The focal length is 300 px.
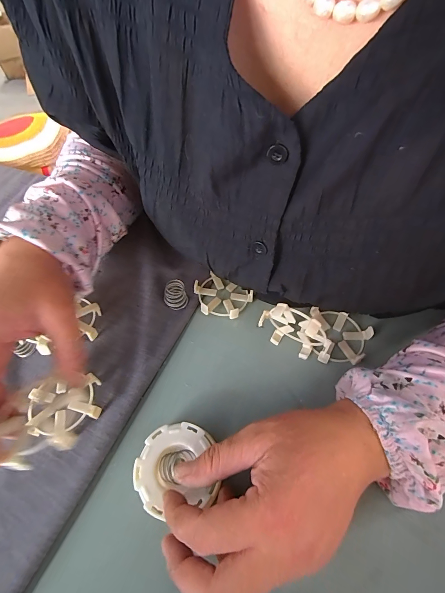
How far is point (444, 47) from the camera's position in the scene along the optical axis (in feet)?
0.400

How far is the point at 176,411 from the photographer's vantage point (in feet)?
0.876

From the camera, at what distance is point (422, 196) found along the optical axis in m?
0.168

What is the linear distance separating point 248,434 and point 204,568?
3.04 inches

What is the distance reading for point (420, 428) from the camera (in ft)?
0.605

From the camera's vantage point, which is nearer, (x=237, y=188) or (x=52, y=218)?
(x=237, y=188)

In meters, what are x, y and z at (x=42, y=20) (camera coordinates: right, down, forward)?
(-0.124, -0.190, 0.205)

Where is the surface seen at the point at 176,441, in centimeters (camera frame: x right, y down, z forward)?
(-3.7, 11.5, 23.6)

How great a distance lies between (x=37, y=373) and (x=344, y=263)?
0.993 ft

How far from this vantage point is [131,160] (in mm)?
267

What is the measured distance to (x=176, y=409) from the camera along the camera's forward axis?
26.7 cm

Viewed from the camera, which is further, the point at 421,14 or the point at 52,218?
the point at 52,218

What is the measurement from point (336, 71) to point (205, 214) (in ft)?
0.394

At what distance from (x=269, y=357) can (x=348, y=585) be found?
167 mm

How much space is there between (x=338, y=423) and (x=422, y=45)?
0.205 m

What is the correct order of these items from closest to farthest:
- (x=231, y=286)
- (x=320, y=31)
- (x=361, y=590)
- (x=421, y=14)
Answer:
(x=421, y=14) < (x=320, y=31) < (x=361, y=590) < (x=231, y=286)

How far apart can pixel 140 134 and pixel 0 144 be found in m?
1.066

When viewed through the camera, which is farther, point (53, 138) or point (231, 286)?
point (53, 138)

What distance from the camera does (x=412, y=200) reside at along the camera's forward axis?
0.560 feet

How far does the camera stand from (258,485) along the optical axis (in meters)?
0.176

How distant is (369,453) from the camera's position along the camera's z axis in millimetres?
193

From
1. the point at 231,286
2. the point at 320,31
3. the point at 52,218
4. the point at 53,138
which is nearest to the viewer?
the point at 320,31

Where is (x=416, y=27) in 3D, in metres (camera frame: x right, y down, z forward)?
(0.083, -0.115, 0.127)
